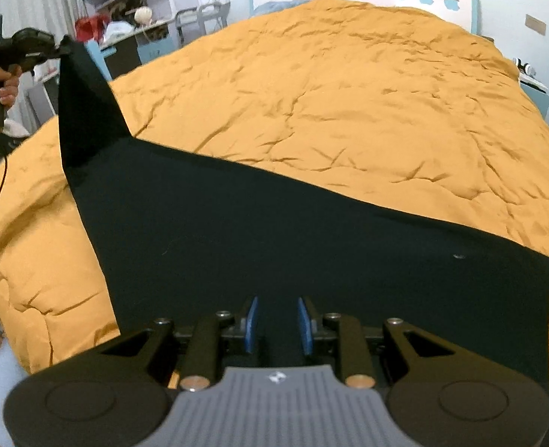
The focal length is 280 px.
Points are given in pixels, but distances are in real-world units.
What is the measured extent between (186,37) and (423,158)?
6.446 feet

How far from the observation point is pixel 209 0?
1657 mm

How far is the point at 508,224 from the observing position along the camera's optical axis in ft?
0.817

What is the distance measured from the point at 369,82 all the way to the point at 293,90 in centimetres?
18.5

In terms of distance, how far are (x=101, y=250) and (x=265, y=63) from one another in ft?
2.548

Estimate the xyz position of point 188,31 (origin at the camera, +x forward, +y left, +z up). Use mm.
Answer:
(1588, 612, 1360)

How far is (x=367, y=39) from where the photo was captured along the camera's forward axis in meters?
0.962

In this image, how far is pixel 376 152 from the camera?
370mm

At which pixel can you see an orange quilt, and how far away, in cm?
[357,94], 52.6 cm

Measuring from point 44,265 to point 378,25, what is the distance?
141.4cm

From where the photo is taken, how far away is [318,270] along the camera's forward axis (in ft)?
0.637

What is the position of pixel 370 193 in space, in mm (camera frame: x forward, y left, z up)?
(315, -111, 35)

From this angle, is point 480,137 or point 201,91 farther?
point 201,91

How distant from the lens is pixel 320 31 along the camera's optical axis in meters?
1.055

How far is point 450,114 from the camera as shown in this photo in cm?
44.5

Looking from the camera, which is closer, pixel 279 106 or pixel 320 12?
pixel 279 106

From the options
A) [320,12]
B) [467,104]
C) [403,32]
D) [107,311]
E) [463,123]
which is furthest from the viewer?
[320,12]

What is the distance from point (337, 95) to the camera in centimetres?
53.4
